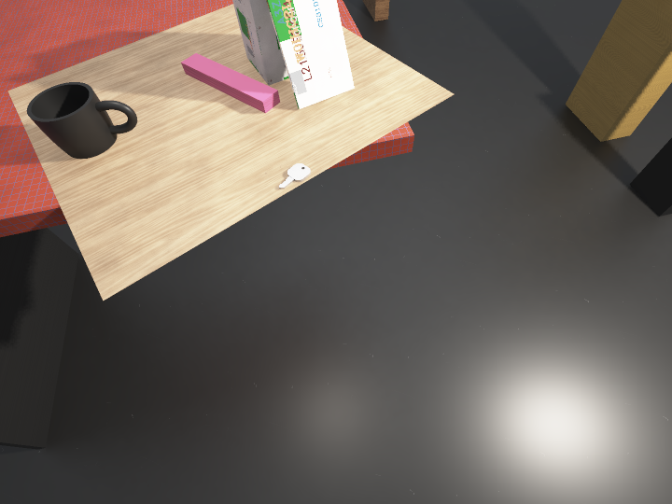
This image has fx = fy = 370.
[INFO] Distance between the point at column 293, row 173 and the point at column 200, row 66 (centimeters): 23.7
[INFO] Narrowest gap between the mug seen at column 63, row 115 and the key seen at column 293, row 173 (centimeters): 19.2
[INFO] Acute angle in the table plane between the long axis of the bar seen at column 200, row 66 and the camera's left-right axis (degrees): 38
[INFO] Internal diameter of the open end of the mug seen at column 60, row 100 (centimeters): 6.1
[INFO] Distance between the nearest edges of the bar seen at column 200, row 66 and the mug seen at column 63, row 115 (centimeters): 11.4
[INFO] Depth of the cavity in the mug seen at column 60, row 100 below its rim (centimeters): 5.1
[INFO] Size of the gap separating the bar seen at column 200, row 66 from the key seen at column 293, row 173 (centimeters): 10.5
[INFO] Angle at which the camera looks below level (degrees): 57
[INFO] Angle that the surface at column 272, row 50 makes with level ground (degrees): 90
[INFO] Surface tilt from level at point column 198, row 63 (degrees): 1
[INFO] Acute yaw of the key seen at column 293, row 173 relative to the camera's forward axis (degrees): 46
